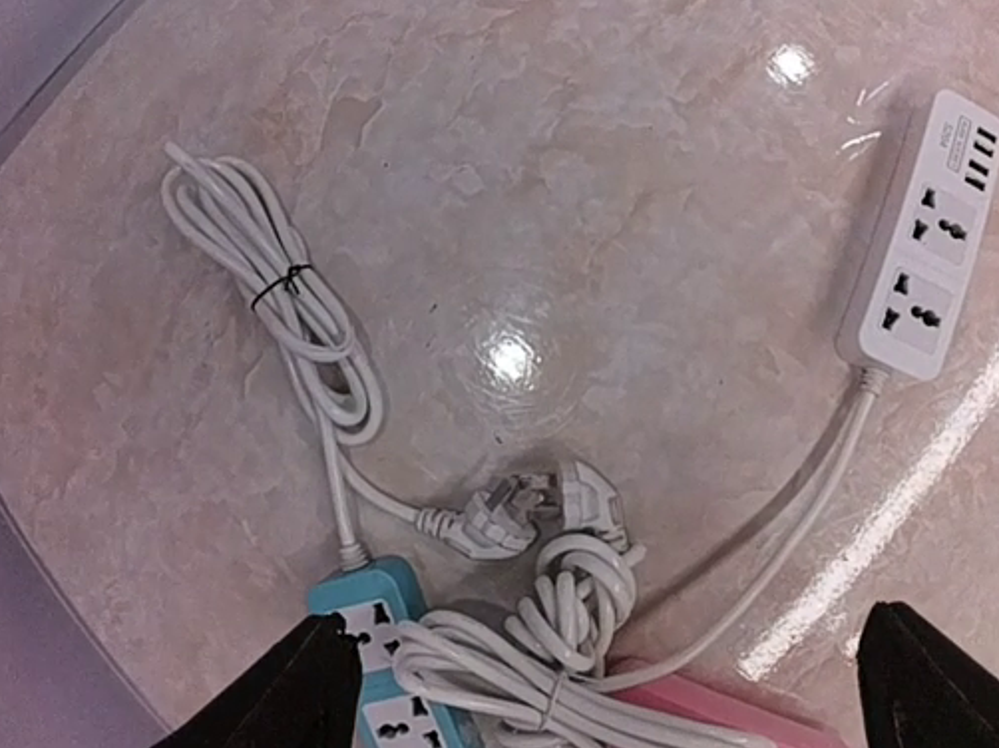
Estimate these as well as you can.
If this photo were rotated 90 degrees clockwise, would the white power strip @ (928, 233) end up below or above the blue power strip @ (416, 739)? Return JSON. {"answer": "below"}
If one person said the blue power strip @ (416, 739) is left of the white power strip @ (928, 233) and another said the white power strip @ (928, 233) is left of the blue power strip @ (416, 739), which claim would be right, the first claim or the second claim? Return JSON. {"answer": "the first claim"}
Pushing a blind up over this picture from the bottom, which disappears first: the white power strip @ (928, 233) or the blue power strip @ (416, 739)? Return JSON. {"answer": "the blue power strip"}
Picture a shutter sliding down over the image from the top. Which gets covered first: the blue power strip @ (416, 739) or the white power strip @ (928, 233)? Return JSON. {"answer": "the white power strip"}
